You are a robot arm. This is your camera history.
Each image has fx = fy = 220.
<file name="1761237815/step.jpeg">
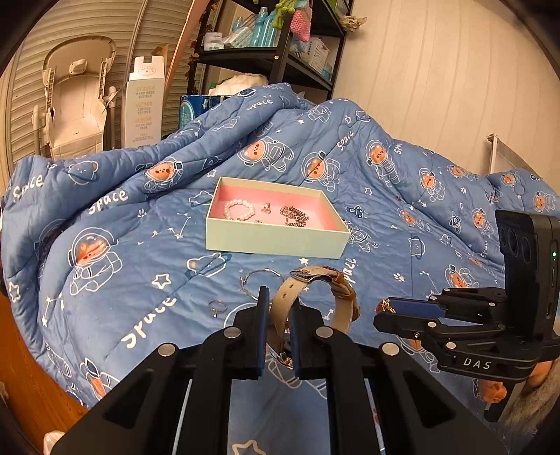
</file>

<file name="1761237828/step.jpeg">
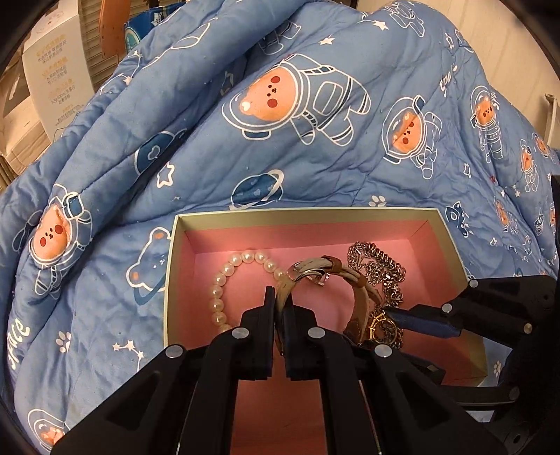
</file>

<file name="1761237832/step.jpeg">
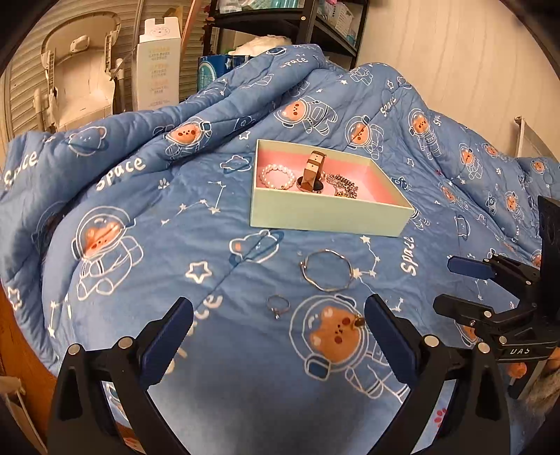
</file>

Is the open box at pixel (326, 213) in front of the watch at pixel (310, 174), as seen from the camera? Yes
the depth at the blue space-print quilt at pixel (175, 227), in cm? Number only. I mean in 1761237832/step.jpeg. 19.9
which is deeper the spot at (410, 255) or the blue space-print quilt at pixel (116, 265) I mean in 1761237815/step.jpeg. spot at (410, 255)
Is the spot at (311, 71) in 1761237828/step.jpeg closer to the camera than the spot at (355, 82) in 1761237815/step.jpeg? Yes
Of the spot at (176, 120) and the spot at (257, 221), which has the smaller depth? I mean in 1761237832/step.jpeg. spot at (257, 221)
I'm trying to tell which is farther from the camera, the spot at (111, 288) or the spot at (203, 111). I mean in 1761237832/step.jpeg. spot at (203, 111)
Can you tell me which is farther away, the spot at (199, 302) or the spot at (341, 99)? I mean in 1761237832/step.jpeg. spot at (341, 99)
